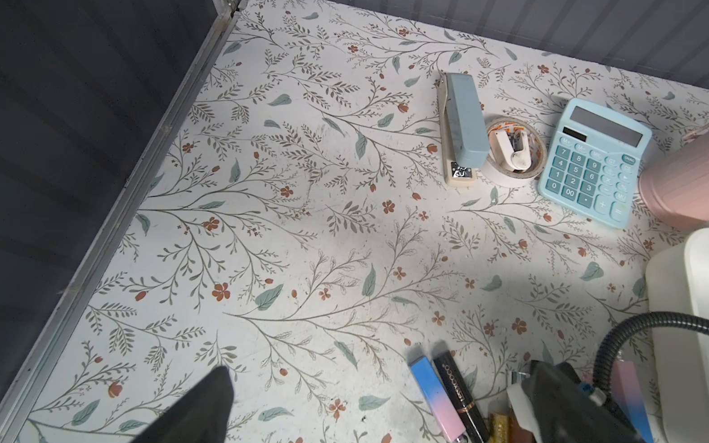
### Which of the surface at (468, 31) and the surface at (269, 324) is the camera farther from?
That's the surface at (468, 31).

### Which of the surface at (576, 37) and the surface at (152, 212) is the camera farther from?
That's the surface at (576, 37).

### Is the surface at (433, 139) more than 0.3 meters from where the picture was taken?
yep

